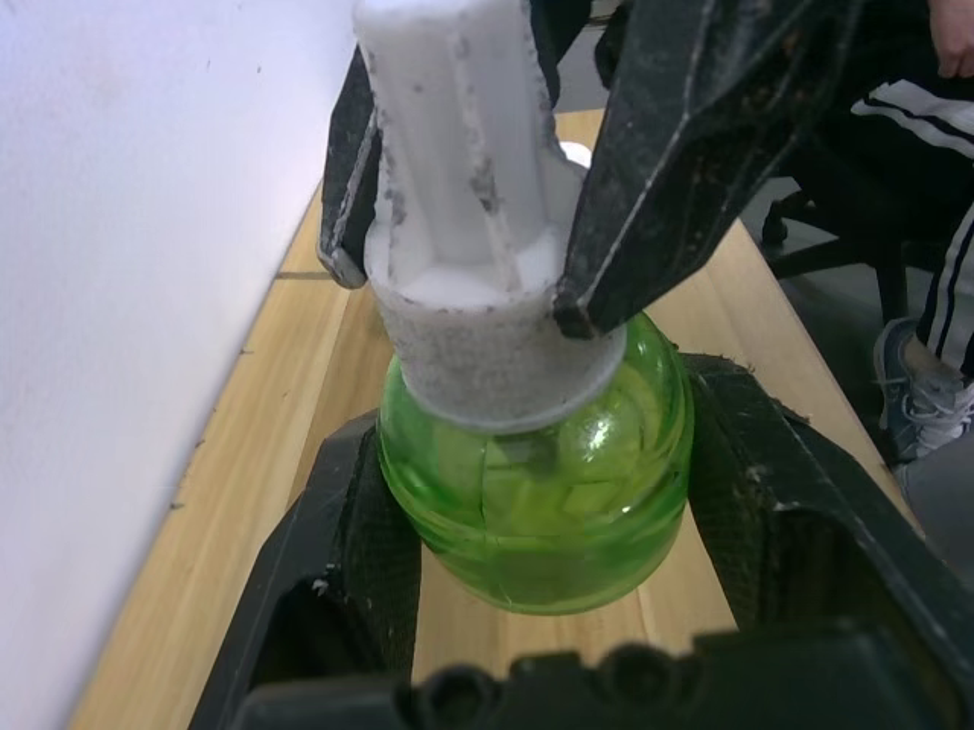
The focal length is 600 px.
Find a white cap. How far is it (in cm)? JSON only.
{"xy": [478, 183], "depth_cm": 5.4}
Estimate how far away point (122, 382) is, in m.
0.294
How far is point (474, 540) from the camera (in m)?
0.070
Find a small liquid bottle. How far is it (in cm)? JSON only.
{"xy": [536, 447], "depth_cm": 6.6}
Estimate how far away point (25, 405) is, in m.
0.239
